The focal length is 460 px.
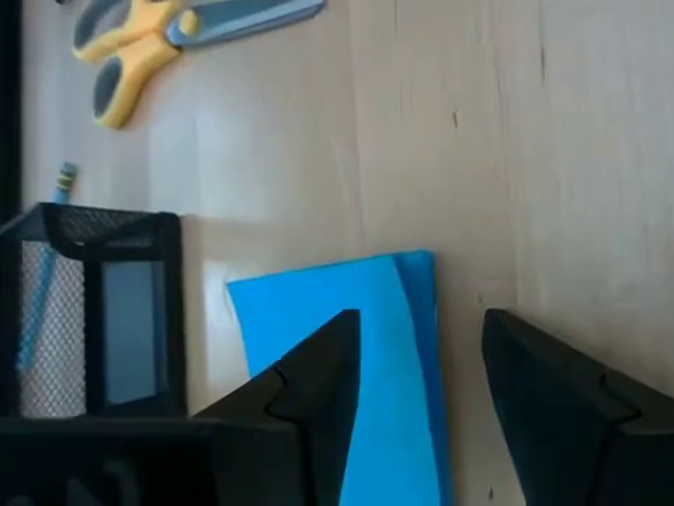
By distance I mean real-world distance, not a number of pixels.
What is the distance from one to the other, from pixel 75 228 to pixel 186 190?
46mm

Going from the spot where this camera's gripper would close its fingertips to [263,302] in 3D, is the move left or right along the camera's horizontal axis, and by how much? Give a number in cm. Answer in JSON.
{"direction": "left", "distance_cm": 4.4}

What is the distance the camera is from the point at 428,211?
120mm

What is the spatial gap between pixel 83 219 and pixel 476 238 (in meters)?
0.16

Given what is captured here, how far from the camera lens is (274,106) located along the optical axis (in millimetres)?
168

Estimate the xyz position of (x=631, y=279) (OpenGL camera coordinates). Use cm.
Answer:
(5.9, -0.5, -8.6)

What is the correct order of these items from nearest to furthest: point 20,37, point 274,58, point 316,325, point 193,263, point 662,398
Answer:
point 662,398 < point 316,325 < point 274,58 < point 193,263 < point 20,37

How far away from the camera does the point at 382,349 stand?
0.12m

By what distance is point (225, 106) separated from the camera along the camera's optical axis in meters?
0.19

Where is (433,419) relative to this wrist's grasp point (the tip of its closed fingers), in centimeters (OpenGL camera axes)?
(0.5, -2.1, -0.4)

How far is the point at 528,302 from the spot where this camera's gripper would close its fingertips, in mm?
27

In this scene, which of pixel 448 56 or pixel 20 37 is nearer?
pixel 448 56

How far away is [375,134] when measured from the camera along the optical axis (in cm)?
13.4

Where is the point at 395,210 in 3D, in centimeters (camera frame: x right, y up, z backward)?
(1.7, 1.2, -12.8)

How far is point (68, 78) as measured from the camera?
0.33 metres

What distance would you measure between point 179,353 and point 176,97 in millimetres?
118

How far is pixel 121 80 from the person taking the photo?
9.61 inches

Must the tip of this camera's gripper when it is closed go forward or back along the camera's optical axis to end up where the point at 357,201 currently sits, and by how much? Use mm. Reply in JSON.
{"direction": "forward", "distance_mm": 30}

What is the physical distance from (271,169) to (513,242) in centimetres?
9.6

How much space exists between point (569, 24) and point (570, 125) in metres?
0.02

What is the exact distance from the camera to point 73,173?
0.31 m

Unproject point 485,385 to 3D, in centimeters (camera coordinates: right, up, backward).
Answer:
(3.6, -3.2, -10.7)

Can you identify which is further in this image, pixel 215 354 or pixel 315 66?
pixel 215 354

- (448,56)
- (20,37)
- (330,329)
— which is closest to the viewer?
(330,329)

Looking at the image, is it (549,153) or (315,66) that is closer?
(549,153)

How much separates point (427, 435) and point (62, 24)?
38.3cm

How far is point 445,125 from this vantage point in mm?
118
